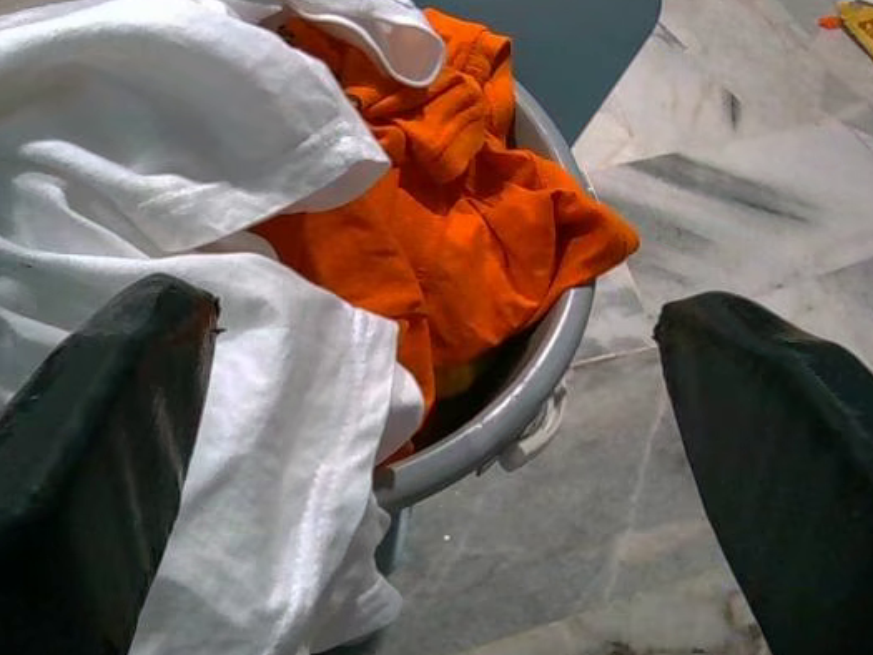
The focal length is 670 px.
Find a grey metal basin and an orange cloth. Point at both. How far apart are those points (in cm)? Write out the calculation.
Grey metal basin: pixel (521, 403), depth: about 27.6 cm
Orange cloth: pixel (463, 201), depth: about 33.8 cm
Gap in the image plane: about 9.2 cm
Depth gap = 33.8 - 27.6 = 6.2 cm
Total distance = sqrt(gap in the image plane^2 + depth gap^2) = sqrt(9.2^2 + 6.2^2) = 11.1 cm
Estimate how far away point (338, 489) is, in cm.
20.3
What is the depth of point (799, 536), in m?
0.070
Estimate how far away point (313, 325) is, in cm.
21.6
